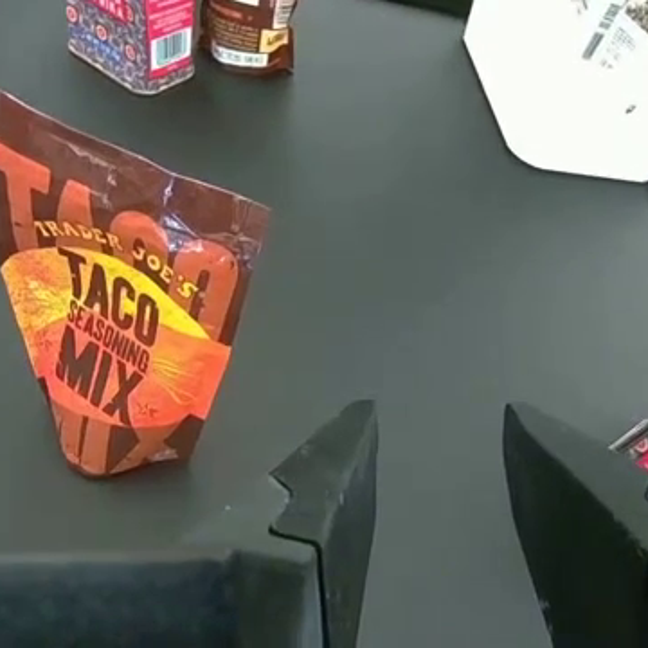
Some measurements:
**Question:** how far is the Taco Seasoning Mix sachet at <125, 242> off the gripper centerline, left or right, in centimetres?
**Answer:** 7.9 left

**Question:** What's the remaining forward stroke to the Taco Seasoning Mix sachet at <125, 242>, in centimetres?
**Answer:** 5.4

